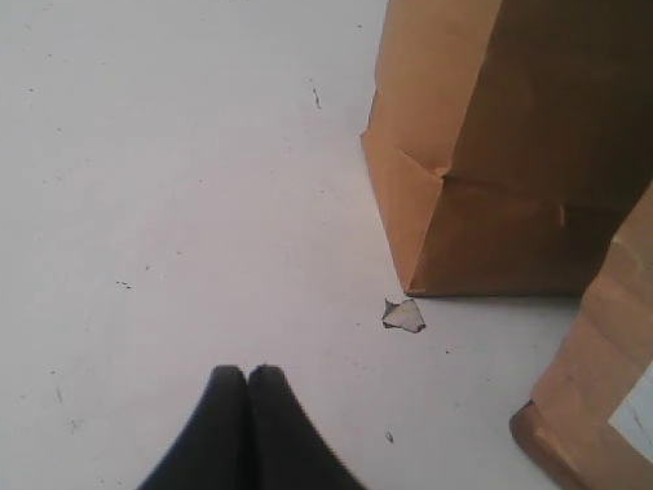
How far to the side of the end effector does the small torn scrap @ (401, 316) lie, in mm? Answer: Right 79 millimetres
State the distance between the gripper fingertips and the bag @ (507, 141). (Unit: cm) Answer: 18.9 centimetres
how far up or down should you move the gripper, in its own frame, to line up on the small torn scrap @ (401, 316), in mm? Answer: Down 72 millimetres
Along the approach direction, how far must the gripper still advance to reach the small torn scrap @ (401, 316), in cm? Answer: 18.0 centimetres
